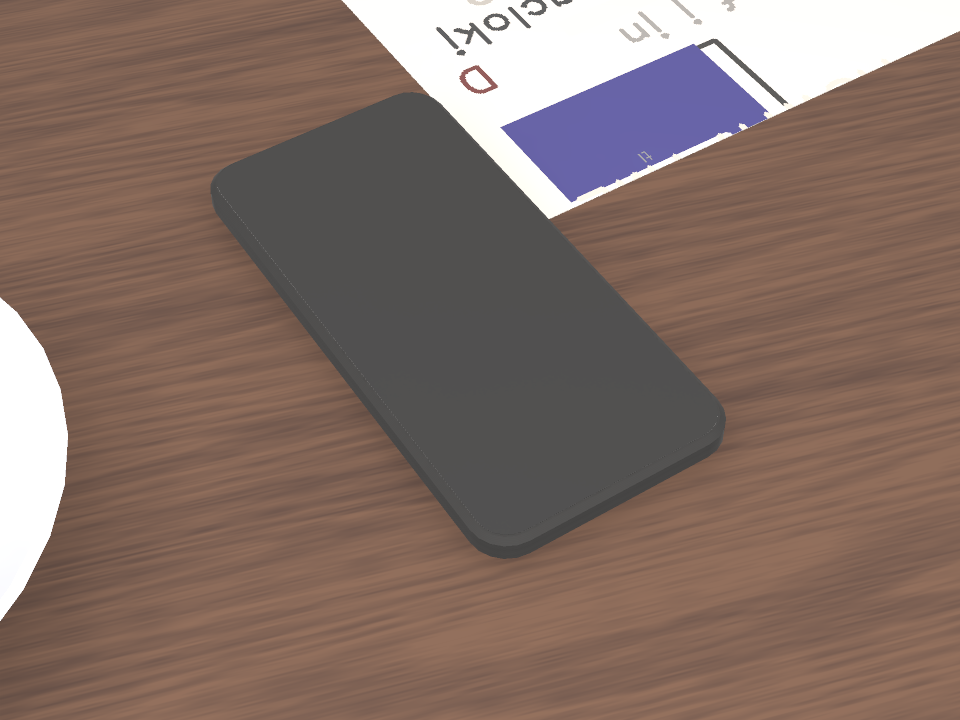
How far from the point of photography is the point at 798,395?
44.2 cm

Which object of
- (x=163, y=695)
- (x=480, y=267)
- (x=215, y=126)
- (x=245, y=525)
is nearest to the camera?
(x=163, y=695)

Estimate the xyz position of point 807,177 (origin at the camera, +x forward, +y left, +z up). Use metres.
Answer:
(0.492, -0.089, 0.050)

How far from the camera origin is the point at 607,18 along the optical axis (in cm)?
53.5

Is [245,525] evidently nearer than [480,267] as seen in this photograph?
Yes

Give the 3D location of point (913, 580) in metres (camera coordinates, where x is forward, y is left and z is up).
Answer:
(0.407, -0.098, -0.050)

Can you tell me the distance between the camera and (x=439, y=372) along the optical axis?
17.19 inches

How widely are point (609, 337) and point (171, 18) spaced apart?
182mm

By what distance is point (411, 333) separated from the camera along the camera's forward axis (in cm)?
44.5

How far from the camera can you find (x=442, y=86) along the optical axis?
51.6cm

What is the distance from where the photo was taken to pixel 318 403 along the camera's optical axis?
44.1cm

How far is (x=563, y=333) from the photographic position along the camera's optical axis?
444 mm

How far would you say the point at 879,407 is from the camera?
0.440 metres

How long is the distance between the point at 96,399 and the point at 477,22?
17.1 cm

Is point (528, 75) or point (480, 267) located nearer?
point (480, 267)

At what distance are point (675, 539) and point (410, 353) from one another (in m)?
0.079

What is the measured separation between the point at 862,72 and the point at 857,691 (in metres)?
0.204

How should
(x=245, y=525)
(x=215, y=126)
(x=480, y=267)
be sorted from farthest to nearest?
(x=215, y=126) > (x=480, y=267) > (x=245, y=525)

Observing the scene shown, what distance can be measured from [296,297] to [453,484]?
0.071 metres

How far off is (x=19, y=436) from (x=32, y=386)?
1.2 cm

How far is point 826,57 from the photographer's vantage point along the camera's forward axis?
1.718 feet

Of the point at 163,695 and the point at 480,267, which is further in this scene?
the point at 480,267

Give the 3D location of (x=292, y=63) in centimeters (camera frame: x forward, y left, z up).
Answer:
(52.3, 5.4, 8.6)
